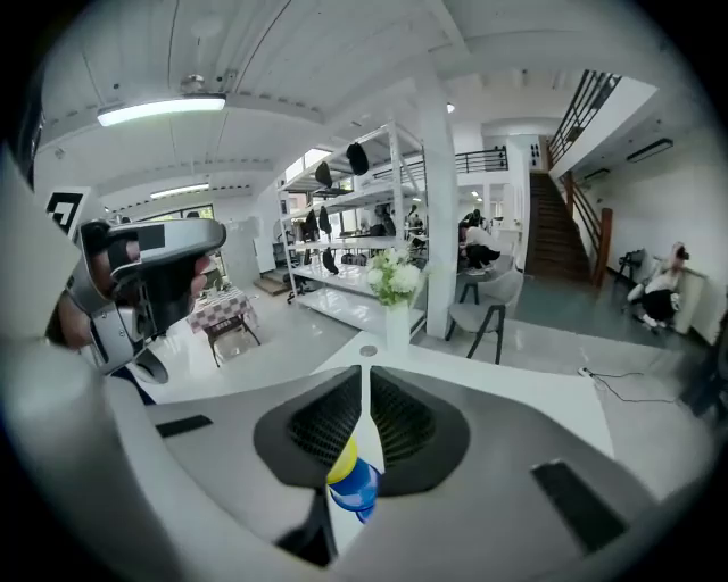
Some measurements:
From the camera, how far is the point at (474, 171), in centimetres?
452.7cm
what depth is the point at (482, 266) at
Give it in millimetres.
2837mm
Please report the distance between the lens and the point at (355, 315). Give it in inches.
86.1in
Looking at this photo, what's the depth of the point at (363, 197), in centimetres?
139.8cm
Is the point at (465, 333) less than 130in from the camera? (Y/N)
Y
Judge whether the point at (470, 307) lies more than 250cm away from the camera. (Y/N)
N
